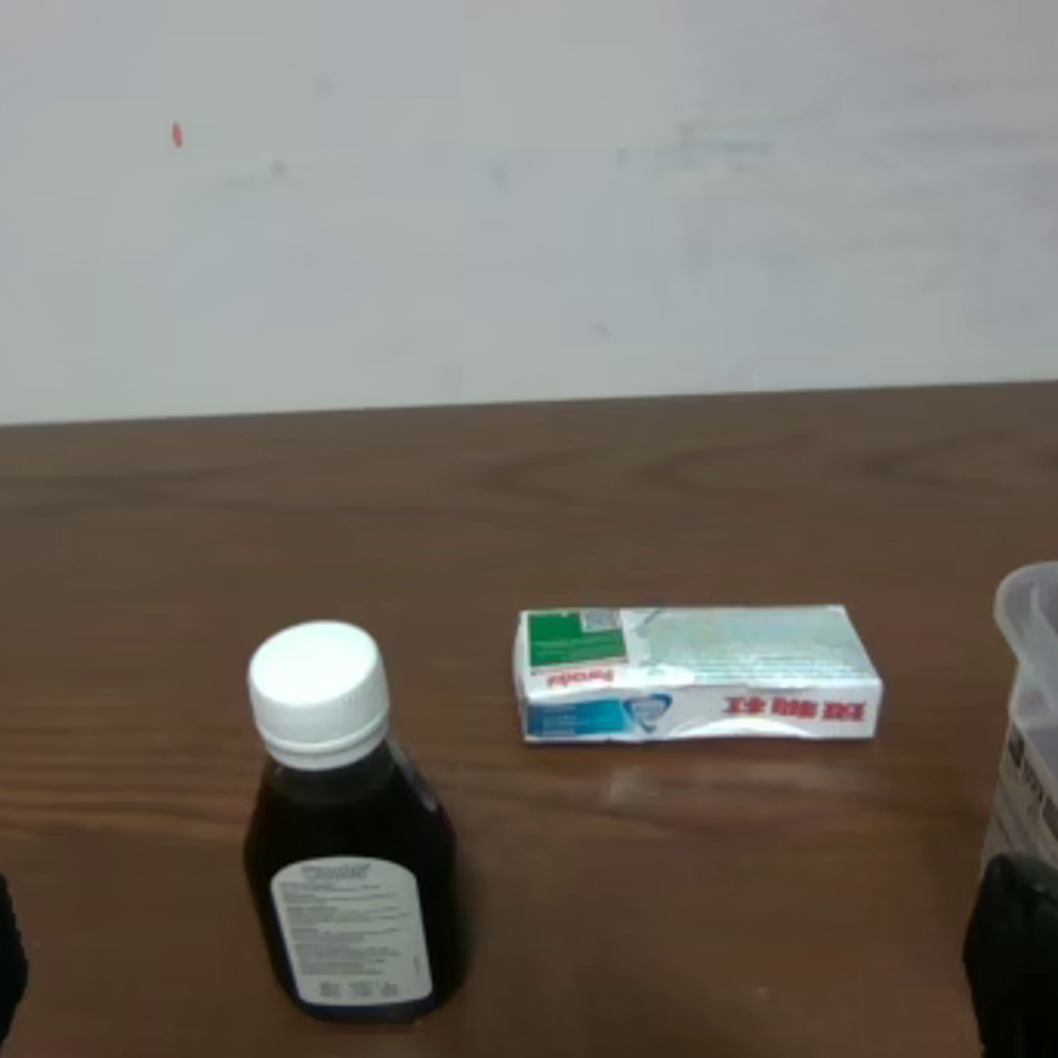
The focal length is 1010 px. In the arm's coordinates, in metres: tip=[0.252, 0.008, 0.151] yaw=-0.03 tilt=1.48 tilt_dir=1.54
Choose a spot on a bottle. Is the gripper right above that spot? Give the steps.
Bottle: pixel (350, 849)
Where the gripper would land: below the picture
Error right in the picture ≈ -0.032 m
Error up in the picture ≈ 0.100 m
Picture right, in the arm's axes = (cos(yaw), sin(yaw)) = (cos(-0.03), sin(-0.03)) = (1.000, -0.030)
Picture up, in the arm's axes = (-sin(yaw), cos(yaw)) = (0.030, 1.000)
Move = error right × picture right + error up × picture up = -0.032 × (1.000, -0.030) + 0.100 × (0.030, 1.000) = (-0.029, 0.101) m
Target = tip + move = (0.252, 0.008) + (-0.029, 0.101) = (0.223, 0.109) m
Length of the move = √((-0.029)² + 0.101²) = 0.105 m
Lined up (within 0.02 m)? 0.105 ≥ 0.02, so no
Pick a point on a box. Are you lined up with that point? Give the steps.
Box: pixel (630, 677)
Where the gripper would land: below the picture
Error right in the picture ≈ 0.048 m
Error up in the picture ≈ 0.203 m
Picture right, in the arm's axes = (cos(yaw), sin(yaw)) = (cos(-0.03), sin(-0.03)) = (1.000, -0.030)
Picture up, in the arm's axes = (-sin(yaw), cos(yaw)) = (0.030, 1.000)
Move = error right × picture right + error up × picture up = 0.048 × (1.000, -0.030) + 0.203 × (0.030, 1.000) = (0.054, 0.202) m
Target = tip + move = (0.252, 0.008) + (0.054, 0.202) = (0.306, 0.210) m
Length of the move = √(0.054² + 0.202²) = 0.209 m
Lined up (within 0.02 m)? 0.209 ≥ 0.02, so no
